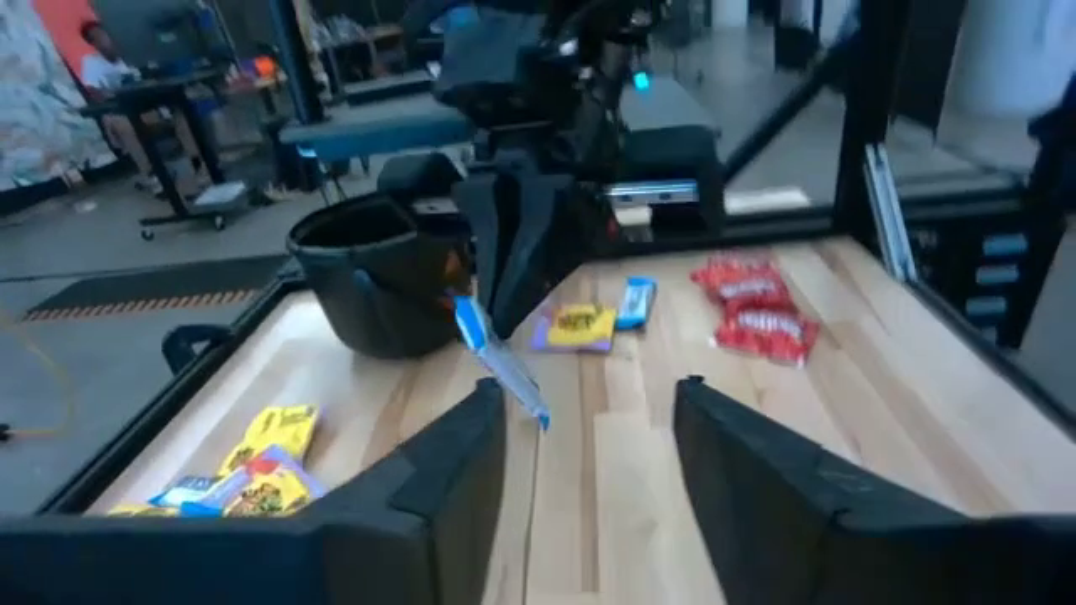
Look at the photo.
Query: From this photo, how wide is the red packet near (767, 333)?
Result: 0.078 meters.
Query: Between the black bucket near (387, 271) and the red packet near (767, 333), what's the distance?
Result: 0.346 meters.
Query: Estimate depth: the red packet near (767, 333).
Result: 0.495 meters.
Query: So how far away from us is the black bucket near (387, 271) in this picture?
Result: 0.480 meters.
